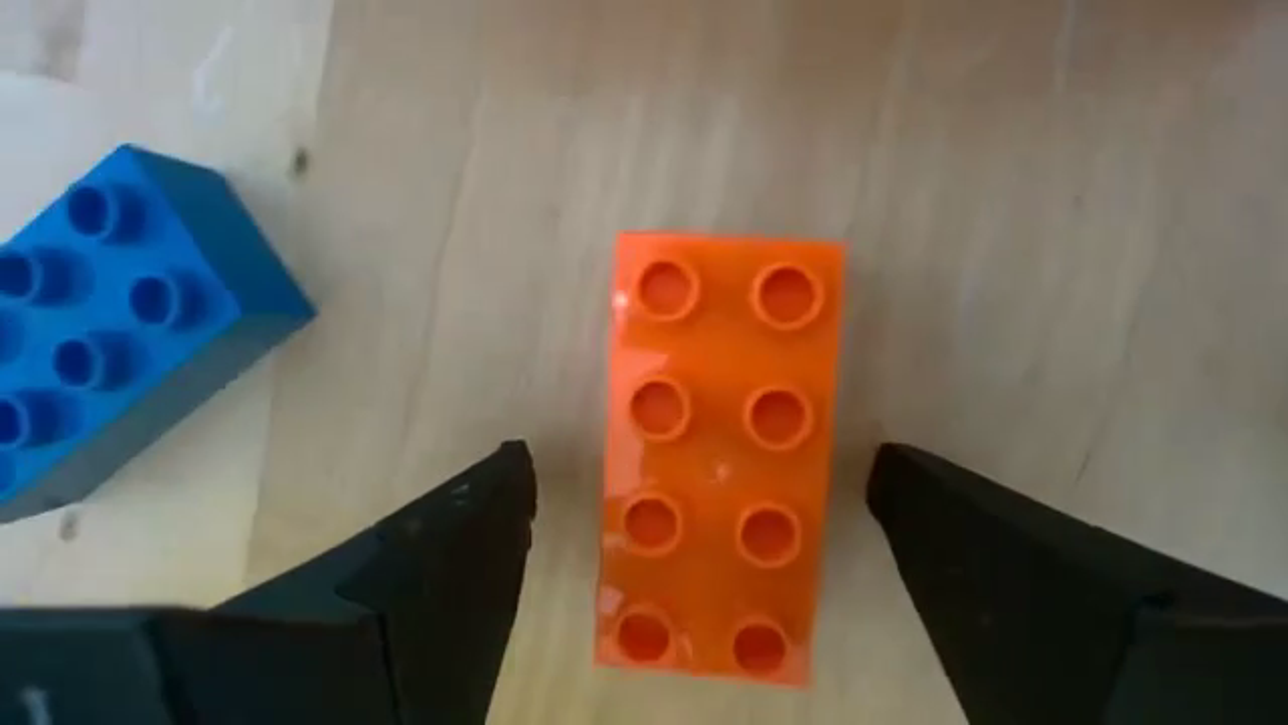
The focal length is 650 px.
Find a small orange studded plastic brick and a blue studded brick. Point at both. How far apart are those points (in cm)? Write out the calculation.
Small orange studded plastic brick: at (719, 448), depth ≈ 8.1 cm
Blue studded brick: at (111, 313), depth ≈ 9.2 cm
Gap across the image ≈ 8.7 cm
Depth gap = 9.2 − 8.1 = 1.1 cm
Total distance = √(gap across the image² + depth gap²) = √(8.7² + 1.1²) = 8.8 cm
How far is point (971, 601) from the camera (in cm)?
8.2
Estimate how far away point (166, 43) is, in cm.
10.0
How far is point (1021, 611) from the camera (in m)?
0.071
